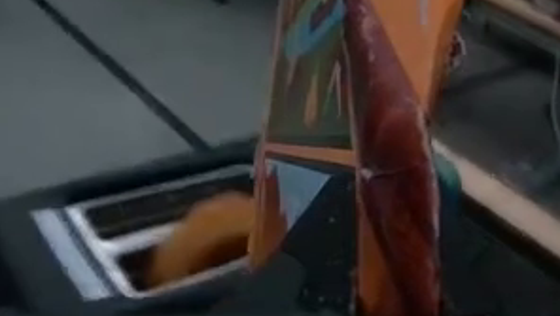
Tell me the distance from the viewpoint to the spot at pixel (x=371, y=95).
0.08 m
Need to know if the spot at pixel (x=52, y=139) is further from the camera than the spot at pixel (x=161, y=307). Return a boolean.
True
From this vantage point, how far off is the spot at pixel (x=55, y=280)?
0.32 m
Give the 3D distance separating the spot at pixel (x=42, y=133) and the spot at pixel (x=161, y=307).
2.00 m
